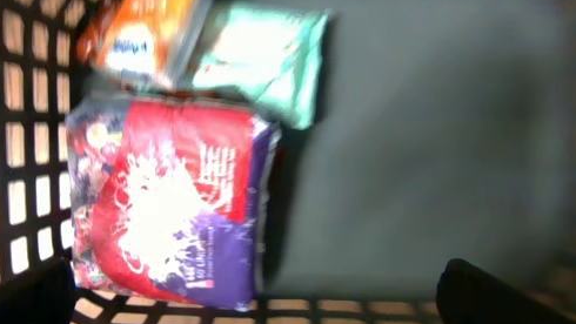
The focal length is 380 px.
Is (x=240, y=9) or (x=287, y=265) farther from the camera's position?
(x=287, y=265)

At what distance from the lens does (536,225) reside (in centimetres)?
29.3

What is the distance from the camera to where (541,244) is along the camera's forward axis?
29.2cm

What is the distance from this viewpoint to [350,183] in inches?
11.43

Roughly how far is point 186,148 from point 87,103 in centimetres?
7.1

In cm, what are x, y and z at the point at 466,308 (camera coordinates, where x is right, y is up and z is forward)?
(3.9, -3.2, 8.9)

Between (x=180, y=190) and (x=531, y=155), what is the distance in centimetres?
25.0

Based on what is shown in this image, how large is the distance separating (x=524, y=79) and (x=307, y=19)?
16.2 centimetres

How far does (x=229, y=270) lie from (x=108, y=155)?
102 millimetres

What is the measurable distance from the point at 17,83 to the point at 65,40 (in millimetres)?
54

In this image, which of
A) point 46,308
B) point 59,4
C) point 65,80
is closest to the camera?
point 46,308

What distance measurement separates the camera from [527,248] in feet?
0.970

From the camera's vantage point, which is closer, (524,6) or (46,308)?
(46,308)

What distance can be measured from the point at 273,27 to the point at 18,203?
20.1 cm

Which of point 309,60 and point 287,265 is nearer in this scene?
point 309,60

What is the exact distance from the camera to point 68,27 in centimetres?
25.0

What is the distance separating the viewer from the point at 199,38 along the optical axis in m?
0.257

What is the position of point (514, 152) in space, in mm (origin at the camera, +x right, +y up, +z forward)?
(163, 8, 290)

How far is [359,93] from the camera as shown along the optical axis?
285 millimetres

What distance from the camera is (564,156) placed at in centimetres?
28.0

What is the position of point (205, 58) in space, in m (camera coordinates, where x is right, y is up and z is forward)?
(-0.057, 0.071, 0.256)

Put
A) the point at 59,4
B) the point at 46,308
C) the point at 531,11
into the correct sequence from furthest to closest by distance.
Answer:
the point at 531,11 → the point at 59,4 → the point at 46,308

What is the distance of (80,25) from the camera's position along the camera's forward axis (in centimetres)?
25.9
